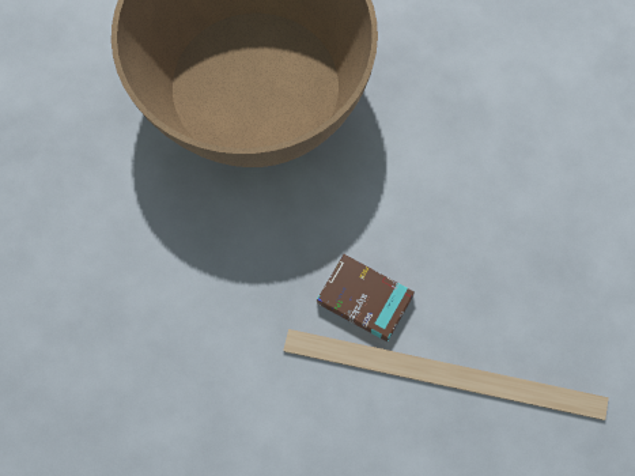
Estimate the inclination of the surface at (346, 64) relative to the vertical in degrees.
23 deg.
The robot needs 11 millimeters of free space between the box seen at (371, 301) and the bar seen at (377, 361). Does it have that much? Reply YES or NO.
NO.
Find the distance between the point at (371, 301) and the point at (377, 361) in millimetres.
45 millimeters.
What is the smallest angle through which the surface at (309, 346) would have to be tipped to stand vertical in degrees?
90 deg.
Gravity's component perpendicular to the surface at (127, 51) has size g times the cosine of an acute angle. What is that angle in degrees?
79 deg.
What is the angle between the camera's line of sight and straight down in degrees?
19 deg.
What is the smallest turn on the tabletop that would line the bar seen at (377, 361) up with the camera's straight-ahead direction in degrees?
72 deg.
